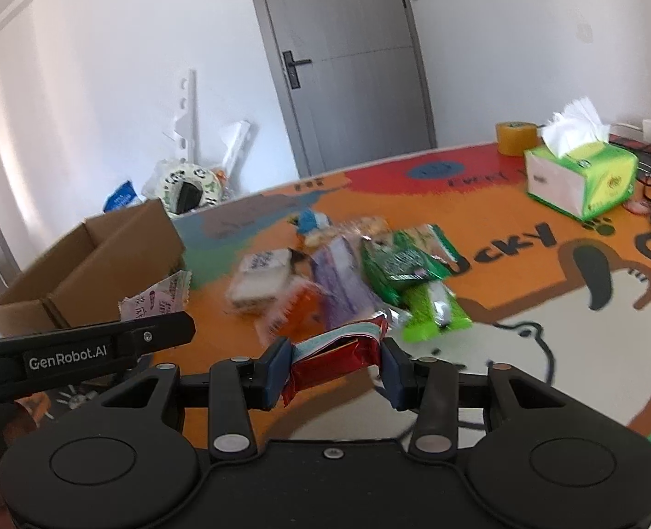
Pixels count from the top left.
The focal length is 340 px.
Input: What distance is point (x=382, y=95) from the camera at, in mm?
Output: Its depth is about 1843 mm.
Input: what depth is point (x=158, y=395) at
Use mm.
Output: Roughly 73 mm from the viewpoint.
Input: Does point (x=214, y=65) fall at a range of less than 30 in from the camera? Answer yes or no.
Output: No
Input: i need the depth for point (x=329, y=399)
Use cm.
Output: 20.7 cm from the camera.
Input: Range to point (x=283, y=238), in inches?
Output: It's about 17.0 in away.
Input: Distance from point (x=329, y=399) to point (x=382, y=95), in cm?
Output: I'd say 198.8 cm.
